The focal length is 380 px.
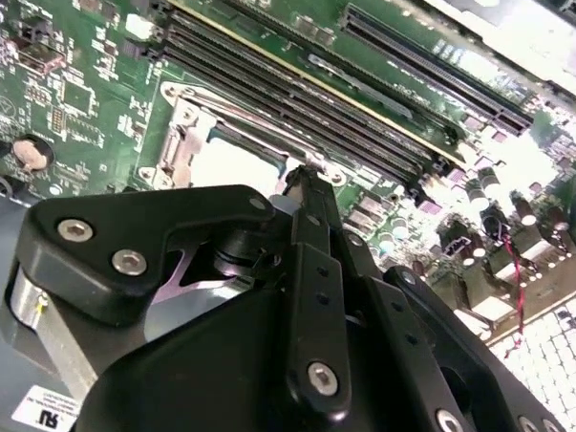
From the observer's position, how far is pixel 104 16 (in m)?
0.169

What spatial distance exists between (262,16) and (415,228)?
13.5cm

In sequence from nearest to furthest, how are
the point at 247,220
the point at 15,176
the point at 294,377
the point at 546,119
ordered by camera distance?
the point at 294,377
the point at 247,220
the point at 546,119
the point at 15,176

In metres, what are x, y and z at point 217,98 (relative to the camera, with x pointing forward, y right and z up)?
(0.184, -0.034, 0.057)

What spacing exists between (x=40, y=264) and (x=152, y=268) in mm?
20

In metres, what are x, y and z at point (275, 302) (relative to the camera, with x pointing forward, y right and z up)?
(0.087, -0.003, -0.020)

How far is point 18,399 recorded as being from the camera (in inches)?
6.90

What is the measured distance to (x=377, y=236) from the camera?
0.221 m

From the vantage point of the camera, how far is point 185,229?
0.091 metres

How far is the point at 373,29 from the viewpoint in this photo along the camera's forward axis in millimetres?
146

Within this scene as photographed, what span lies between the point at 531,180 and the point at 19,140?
0.908ft

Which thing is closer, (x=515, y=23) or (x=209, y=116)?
(x=515, y=23)

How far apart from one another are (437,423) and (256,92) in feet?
0.497

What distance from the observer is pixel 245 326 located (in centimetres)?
7.7

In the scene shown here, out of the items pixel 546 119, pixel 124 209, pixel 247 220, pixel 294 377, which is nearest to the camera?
pixel 294 377

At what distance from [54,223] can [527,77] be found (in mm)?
112

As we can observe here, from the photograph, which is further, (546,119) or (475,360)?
(546,119)

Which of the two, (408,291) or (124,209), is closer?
(124,209)

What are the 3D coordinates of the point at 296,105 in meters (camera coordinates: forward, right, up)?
(0.177, 0.004, 0.051)

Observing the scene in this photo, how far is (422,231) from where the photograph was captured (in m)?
0.214

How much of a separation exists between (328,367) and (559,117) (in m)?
0.163

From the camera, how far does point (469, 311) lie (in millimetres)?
209

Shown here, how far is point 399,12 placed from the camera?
0.491 ft
